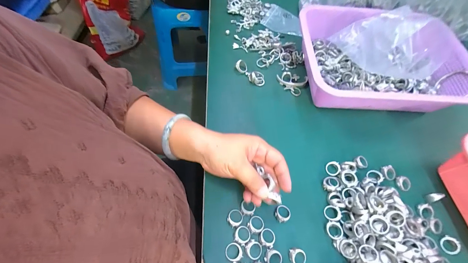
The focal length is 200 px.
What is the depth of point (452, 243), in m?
0.290
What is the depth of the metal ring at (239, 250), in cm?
26.5
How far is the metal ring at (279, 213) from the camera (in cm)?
29.3
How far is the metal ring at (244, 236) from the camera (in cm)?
27.6
